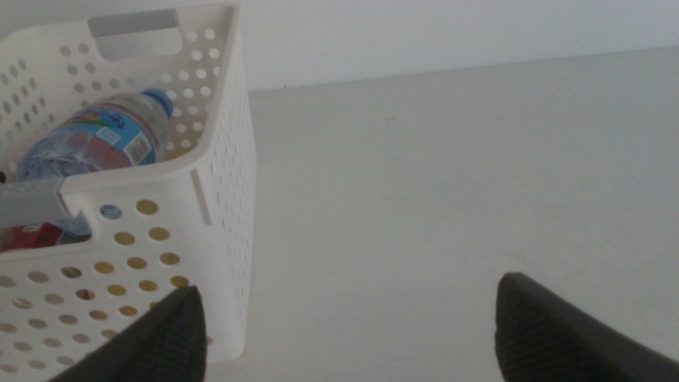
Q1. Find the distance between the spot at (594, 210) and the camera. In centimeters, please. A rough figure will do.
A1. The spot at (594, 210) sits about 37 cm away.

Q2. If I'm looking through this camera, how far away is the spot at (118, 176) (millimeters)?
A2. It's roughly 199 mm from the lens.

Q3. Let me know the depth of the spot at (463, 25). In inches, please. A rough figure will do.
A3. Maybe 24 in.

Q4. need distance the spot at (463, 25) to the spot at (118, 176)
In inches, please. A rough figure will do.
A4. approx 20 in

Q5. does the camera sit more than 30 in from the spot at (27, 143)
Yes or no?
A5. no

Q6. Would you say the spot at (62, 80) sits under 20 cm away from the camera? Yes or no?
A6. no

